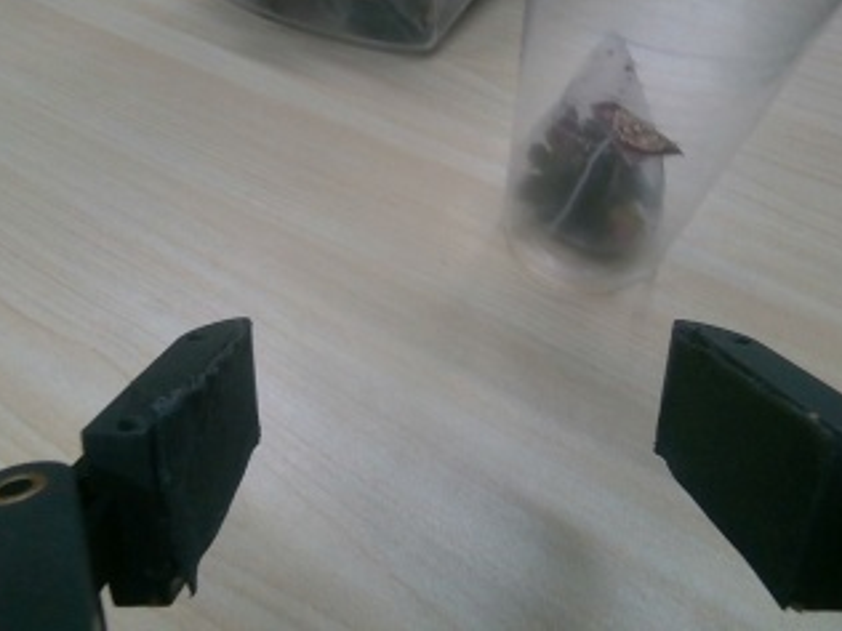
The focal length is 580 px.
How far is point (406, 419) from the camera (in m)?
0.14
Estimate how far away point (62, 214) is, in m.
0.18
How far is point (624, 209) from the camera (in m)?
0.15
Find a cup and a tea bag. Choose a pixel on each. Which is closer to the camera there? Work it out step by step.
Cup: at (654, 70), depth ≈ 11.8 cm
Tea bag: at (590, 187), depth ≈ 14.8 cm
Comparison: 11.8 < 14.8
Closer: cup
